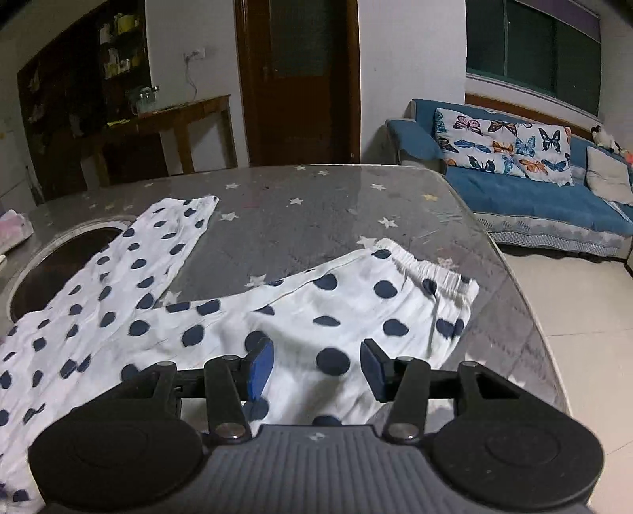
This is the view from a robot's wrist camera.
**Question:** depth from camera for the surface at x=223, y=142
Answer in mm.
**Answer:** About 2107 mm.

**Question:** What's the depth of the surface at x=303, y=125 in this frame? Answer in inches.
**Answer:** About 85.2 in.

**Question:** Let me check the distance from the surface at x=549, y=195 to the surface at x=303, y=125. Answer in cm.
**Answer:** About 187.4 cm.

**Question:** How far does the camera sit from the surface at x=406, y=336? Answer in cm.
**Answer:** About 20.6 cm.

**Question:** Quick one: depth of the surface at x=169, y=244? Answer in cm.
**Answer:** About 33.4 cm.

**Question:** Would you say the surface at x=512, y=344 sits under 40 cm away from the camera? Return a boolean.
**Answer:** True

